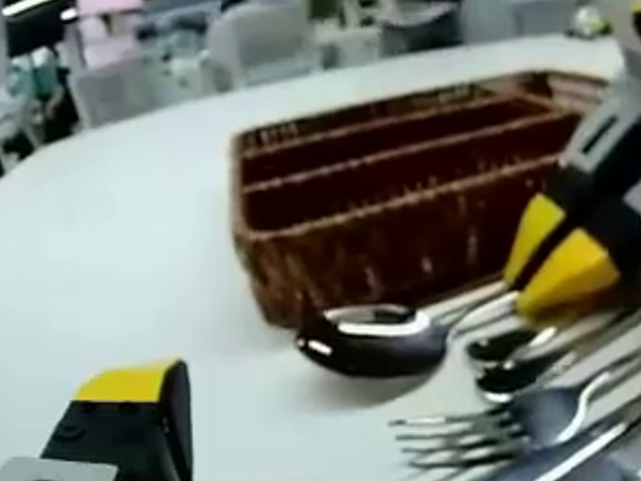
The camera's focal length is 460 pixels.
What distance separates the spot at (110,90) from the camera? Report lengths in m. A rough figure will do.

1.88 metres.

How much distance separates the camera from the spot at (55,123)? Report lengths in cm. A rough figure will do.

332 centimetres.

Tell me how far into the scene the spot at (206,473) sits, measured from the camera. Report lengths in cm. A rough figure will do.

15 centimetres.

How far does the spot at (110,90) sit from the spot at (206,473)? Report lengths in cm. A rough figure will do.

209 centimetres.

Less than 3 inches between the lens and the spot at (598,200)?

No.

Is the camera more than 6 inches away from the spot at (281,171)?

Yes.

